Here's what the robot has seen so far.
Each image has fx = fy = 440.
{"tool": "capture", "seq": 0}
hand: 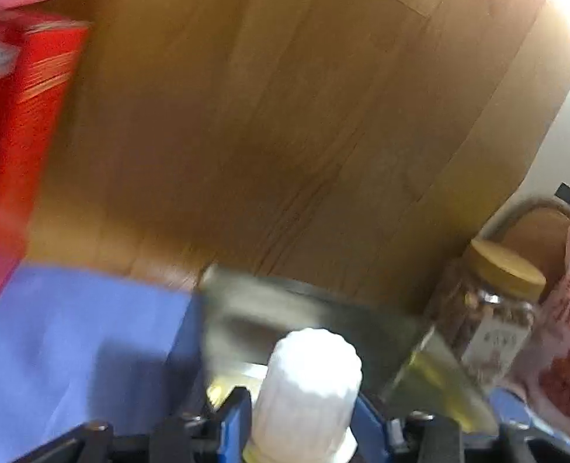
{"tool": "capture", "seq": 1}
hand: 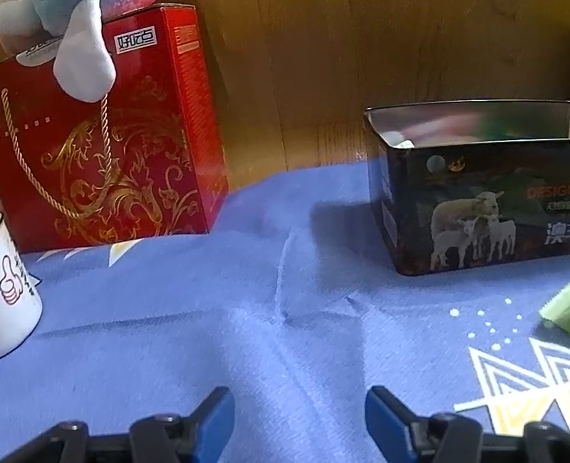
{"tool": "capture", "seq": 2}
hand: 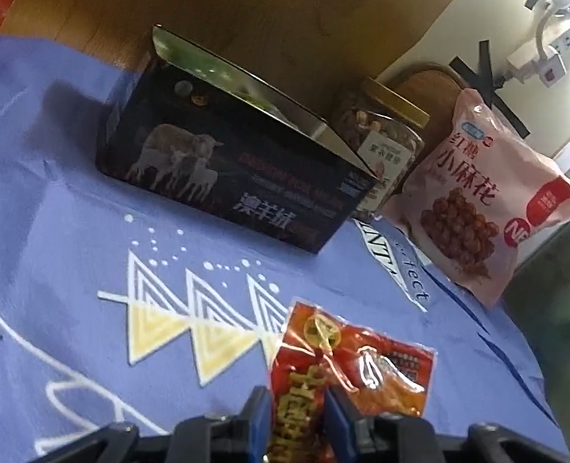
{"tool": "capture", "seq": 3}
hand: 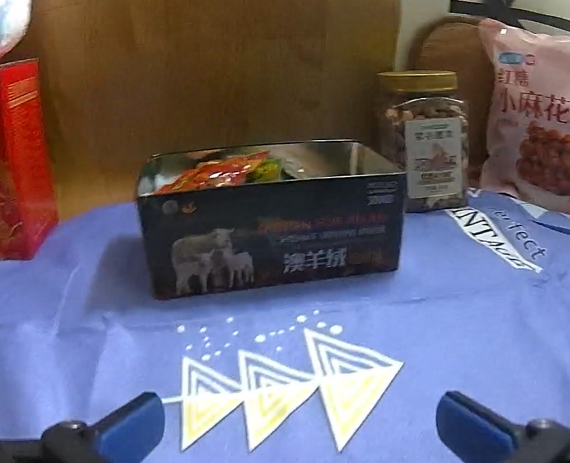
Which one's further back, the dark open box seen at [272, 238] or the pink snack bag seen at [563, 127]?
The pink snack bag

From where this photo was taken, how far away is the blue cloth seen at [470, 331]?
27.8 cm

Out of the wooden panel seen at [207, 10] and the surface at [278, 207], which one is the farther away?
The wooden panel seen at [207, 10]

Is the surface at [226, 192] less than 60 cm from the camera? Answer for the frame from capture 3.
Yes

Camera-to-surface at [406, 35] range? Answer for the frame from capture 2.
48.7 cm

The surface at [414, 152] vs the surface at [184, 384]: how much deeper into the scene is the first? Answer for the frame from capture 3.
20.3 cm

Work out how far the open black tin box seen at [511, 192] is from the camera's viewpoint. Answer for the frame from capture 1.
23.8 cm

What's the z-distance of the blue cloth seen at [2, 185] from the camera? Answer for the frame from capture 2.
19.2 cm

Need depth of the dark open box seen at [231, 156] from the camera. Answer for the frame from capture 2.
29.0 cm

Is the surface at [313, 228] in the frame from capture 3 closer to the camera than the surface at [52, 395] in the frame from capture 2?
No

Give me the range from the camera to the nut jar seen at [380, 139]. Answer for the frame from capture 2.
47.0 cm

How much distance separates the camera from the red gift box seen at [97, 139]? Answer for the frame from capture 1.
33.3 cm

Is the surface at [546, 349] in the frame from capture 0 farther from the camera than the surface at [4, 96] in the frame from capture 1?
Yes

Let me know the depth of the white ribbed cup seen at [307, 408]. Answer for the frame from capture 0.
13.5 cm

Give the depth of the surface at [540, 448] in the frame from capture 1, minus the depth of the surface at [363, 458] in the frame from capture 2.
-2.2 cm

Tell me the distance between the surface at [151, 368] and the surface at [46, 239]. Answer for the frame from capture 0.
15.4 cm

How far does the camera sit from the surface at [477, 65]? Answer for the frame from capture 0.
33.4 cm

